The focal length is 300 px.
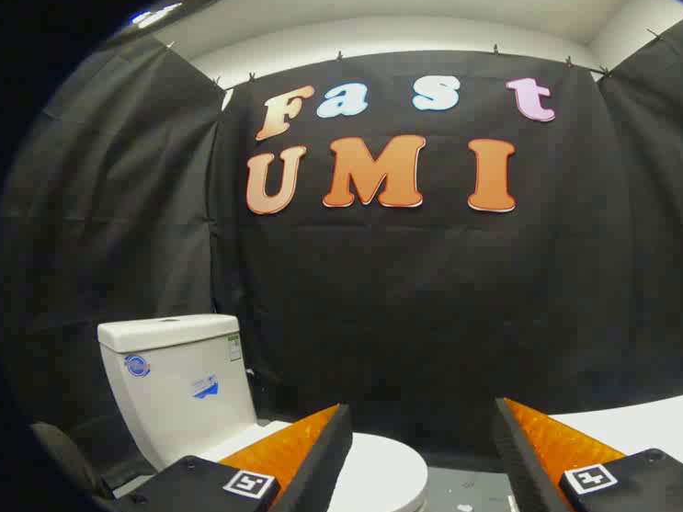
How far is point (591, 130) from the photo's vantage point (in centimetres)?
79.8

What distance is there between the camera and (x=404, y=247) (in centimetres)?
107.4

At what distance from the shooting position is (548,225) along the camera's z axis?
0.857 metres

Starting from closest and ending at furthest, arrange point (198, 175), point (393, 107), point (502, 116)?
1. point (502, 116)
2. point (393, 107)
3. point (198, 175)

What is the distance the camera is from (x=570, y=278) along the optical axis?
80.1 cm

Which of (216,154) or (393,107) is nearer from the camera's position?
(393,107)

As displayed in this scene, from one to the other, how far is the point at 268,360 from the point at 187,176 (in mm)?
1180

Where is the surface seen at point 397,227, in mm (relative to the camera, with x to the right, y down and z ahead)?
(202, -122, 1093)

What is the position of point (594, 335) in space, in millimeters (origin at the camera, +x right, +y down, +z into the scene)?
(851, 303, 728)

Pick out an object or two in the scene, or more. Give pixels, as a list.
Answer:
- white tabletop (682,428)

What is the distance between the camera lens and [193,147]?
4.817 feet

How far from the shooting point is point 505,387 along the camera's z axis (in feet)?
2.826

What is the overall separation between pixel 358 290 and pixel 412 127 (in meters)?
0.787

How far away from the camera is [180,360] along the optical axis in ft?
1.926

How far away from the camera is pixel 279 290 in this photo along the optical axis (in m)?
1.328

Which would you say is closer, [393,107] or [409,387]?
[409,387]

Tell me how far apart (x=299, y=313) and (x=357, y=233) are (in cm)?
46.7

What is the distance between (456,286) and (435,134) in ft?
2.261
